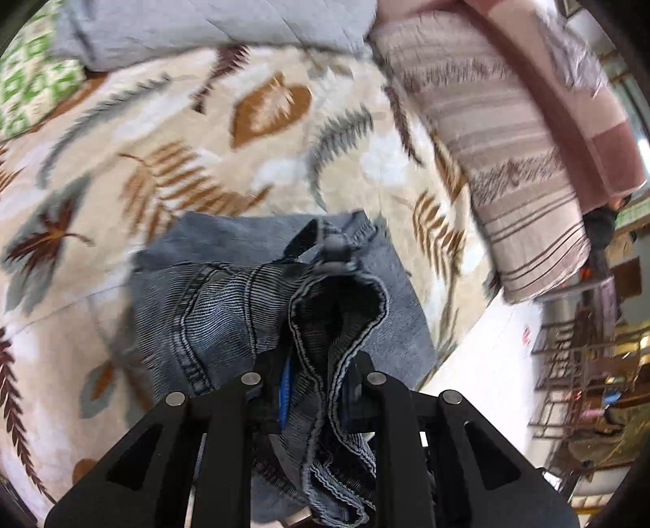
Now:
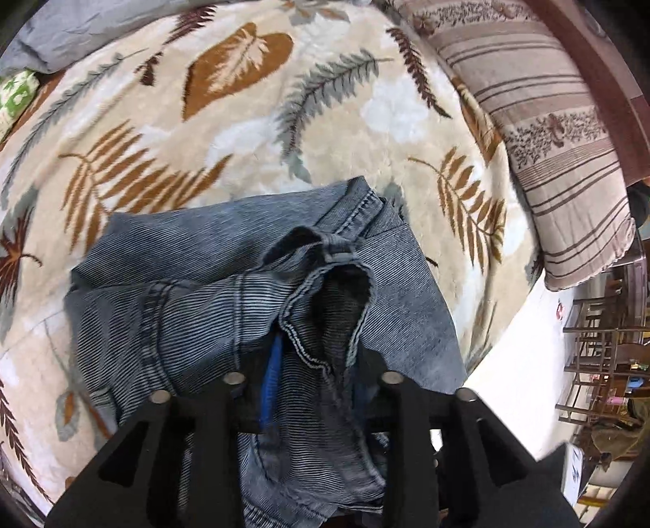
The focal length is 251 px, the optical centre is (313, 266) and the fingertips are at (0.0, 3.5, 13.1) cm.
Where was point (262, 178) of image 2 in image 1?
[297, 204]
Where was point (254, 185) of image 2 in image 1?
[292, 208]
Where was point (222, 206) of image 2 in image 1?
[272, 218]
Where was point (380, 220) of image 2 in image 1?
[375, 239]
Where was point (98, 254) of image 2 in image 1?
[170, 241]
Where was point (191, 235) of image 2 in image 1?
[256, 235]
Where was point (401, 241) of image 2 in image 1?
[388, 254]
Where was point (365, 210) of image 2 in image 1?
[365, 232]
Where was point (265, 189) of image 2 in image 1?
[300, 211]
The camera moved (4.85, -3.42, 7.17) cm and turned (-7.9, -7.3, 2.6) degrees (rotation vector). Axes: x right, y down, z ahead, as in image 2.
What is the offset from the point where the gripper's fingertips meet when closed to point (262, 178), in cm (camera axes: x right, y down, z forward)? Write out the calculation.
Same point in image 1: (297, 204)
Lens distortion: small
Without the rotation = (297, 204) rotated by (7.9, 7.3, -2.6) degrees = (325, 166)
Parallax in x = 325 − 262 = 63 px
Pixels from centre = 325 − 313 = 12 px
Depth = (focal length × move right − pixels from centre × move ahead) / parallax = (251 × 4.85 − 12 × 7.17) / 63 = (1217.35 − 86.04) / 63 = 1131.31 / 63 = 18.0 cm
Right of the camera ≈ -3.8 cm
Down from the camera ≈ -6.7 cm
From the fingertips = (right, down, depth) − fingertips = (-3.8, -6.7, 18.0) − (0.0, 3.5, 13.1) = (-3.8, -10.2, 4.9) cm
Is that point where the fingertips would close? no
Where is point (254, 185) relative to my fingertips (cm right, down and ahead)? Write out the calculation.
Same point in image 1: (292, 208)
Lens distortion: small
Without the rotation = (292, 208) rotated by (7.9, 7.3, -2.6) degrees = (320, 171)
Parallax in x = 320 − 254 = 66 px
Pixels from centre = 320 − 313 = 7 px
Depth = (focal length × move right − pixels from centre × move ahead) / parallax = (251 × 4.85 − 7 × 7.17) / 66 = (1217.35 − 50.19) / 66 = 1167.16 / 66 = 17.7 cm
Right of the camera ≈ -4.4 cm
Down from the camera ≈ -6.0 cm
From the fingertips = (right, down, depth) − fingertips = (-4.4, -6.0, 17.7) − (0.0, 3.5, 13.1) = (-4.4, -9.5, 4.6) cm
Is that point where the fingertips would close? no
